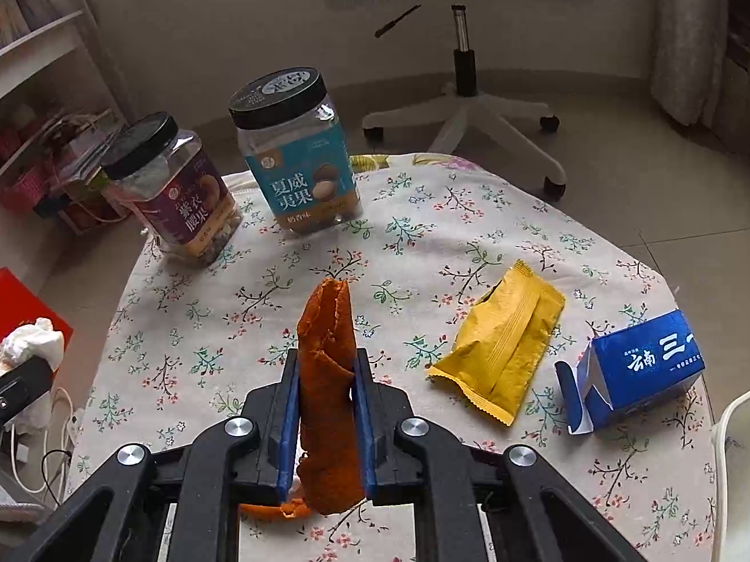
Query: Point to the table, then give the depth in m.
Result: (444, 222), 0.342 metres
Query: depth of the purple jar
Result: 0.331 metres
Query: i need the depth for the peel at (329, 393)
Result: 0.105 metres
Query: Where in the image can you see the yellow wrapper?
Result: (501, 347)
